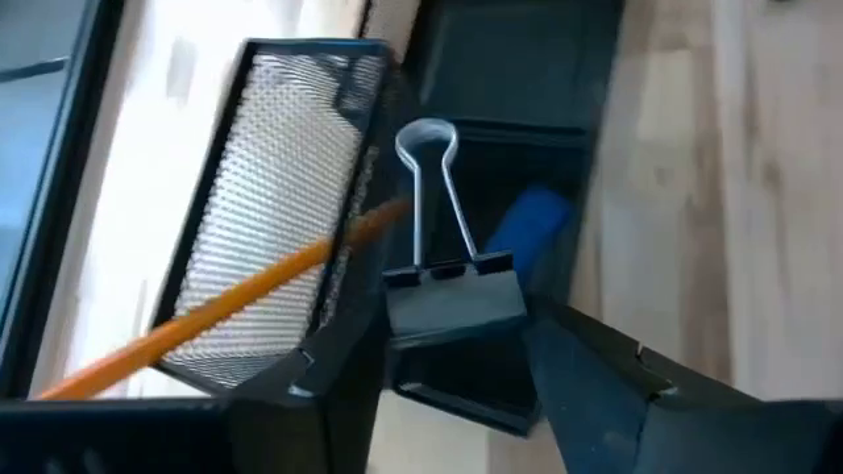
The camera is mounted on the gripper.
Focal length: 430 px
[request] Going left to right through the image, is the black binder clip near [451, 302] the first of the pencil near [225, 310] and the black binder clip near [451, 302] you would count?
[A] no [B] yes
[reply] [A] no
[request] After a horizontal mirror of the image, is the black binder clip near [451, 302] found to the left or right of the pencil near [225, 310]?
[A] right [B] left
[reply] [B] left
